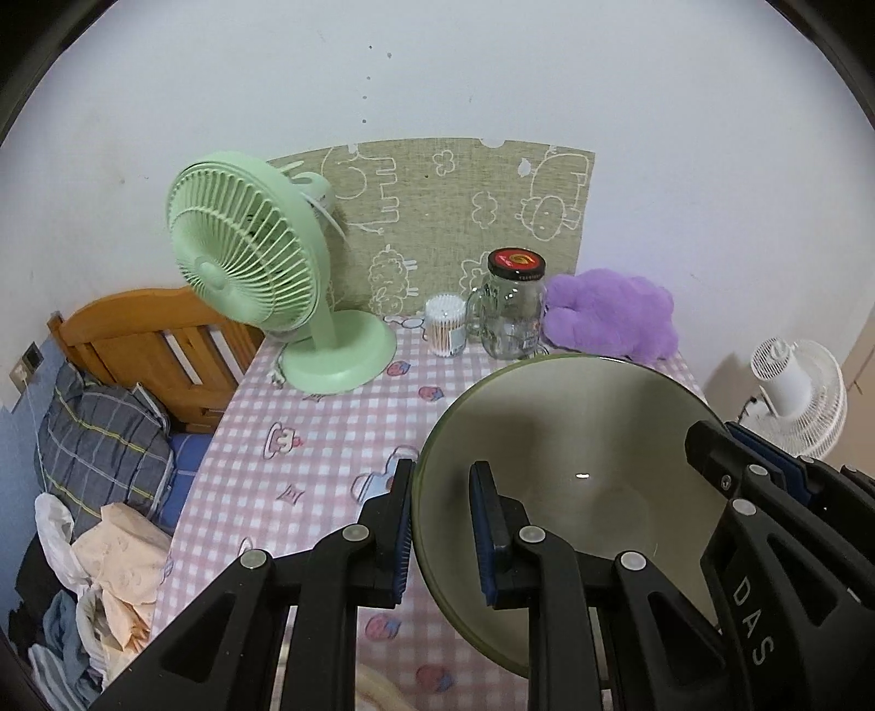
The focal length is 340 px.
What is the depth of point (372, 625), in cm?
23.6
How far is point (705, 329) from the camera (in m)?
0.513
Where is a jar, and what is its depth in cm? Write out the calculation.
Location: (502, 314)
Opposite edges: (468, 298), (542, 307)
Apparent size = √((542 − 468)² + (307 − 298)²) = 75 px
True size ≈ 9.5 cm
Depth = focal length × true size ÷ apparent size = 340 × 9.5 ÷ 75 = 43.1 cm
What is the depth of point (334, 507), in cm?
31.9
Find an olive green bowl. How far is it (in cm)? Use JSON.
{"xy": [581, 438], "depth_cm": 14.0}
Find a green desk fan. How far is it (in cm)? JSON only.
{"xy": [250, 248], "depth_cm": 22.8}
